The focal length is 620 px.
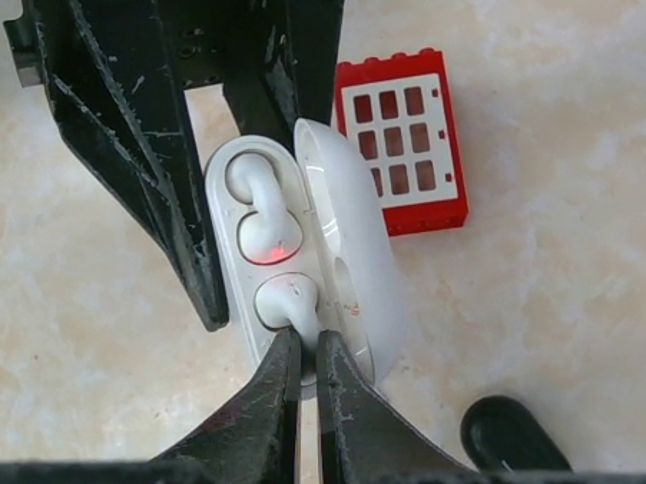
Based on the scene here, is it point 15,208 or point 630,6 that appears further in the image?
point 15,208

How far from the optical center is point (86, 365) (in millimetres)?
370

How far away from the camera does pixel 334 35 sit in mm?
155

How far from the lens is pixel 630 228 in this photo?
13.62 inches

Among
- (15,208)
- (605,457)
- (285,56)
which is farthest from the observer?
(15,208)

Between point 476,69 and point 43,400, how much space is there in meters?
0.329

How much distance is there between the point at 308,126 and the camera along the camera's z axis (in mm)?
147

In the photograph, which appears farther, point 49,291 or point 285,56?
point 49,291

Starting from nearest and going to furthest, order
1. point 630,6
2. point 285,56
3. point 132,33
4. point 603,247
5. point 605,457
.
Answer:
point 132,33, point 285,56, point 605,457, point 603,247, point 630,6

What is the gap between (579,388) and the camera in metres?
0.331

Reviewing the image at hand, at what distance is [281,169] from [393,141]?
197 millimetres

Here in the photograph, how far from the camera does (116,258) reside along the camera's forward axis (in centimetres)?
38.2

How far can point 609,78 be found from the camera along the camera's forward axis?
366mm

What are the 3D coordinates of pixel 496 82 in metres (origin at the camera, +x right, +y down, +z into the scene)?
(0.105, -0.096, 0.374)

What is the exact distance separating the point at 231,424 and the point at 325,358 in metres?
0.036

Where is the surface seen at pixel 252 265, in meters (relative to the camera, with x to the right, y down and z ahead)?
(-0.016, 0.006, 0.146)

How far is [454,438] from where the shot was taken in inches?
13.15

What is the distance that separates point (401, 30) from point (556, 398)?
238 mm

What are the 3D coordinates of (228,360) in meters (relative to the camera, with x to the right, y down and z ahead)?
(-0.055, 0.069, 0.360)

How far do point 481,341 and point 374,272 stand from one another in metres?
0.223

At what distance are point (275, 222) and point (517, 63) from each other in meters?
0.284

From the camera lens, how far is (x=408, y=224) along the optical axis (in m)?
0.339

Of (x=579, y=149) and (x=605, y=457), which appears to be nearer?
(x=605, y=457)
